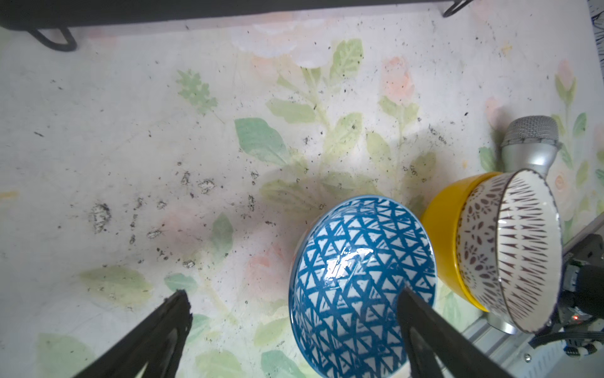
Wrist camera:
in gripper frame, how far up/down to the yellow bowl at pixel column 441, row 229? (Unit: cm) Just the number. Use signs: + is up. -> -2.7
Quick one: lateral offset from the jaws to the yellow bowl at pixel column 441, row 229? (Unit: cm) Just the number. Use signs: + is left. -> -12.7
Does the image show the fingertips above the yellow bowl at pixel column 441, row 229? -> no
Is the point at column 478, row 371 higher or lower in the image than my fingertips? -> lower
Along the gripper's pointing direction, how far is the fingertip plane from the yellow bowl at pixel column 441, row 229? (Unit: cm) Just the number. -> 8.2
